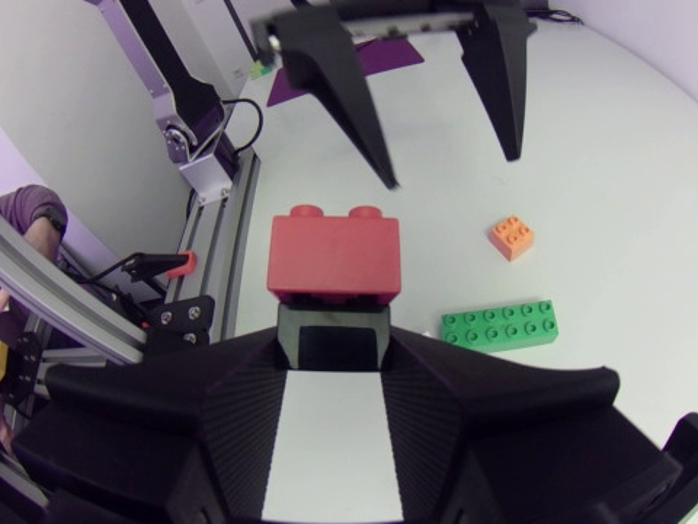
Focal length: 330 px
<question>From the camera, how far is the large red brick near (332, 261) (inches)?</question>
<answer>The camera is 3.2in from the large red brick near (332, 261).</answer>
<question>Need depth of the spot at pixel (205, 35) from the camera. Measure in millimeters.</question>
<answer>Looks like 2047mm.</answer>
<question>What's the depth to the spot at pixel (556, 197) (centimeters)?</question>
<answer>Depth: 30.7cm.</answer>
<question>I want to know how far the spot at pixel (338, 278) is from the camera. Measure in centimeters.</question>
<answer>Looks like 8.0cm.</answer>
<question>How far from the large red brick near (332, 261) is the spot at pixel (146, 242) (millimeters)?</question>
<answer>Around 1637mm.</answer>
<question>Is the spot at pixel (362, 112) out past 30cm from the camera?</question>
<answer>no</answer>
